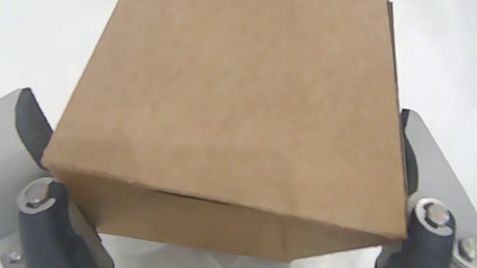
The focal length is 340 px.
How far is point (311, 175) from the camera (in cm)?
7.8
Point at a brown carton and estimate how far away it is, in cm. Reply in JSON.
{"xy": [231, 114], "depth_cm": 8.0}
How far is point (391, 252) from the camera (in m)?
0.080
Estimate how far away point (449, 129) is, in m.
0.192
